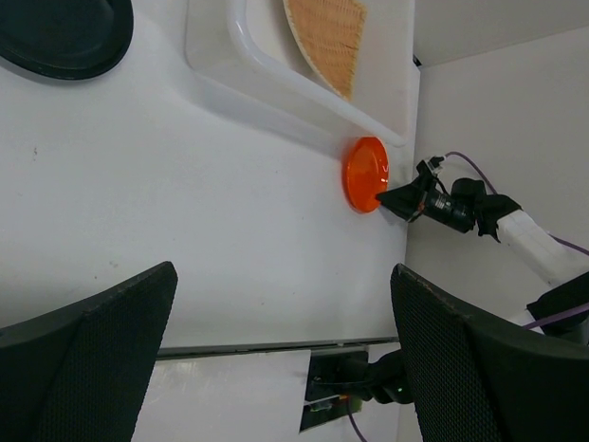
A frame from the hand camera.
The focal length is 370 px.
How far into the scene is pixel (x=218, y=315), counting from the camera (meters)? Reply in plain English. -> Roughly 0.468 meters.
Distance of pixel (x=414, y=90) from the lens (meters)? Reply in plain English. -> Roughly 0.970 meters from the viewpoint.
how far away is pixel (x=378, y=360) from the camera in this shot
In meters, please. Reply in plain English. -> It's 0.619 meters away.
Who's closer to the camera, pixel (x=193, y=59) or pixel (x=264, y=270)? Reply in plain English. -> Pixel (x=193, y=59) is closer to the camera.
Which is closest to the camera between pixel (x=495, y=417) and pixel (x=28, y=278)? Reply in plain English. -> Pretty sure it's pixel (x=495, y=417).
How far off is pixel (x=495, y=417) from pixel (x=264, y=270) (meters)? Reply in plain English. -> Around 0.471 meters.
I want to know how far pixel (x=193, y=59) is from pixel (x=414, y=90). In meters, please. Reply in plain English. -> roughly 0.707 meters
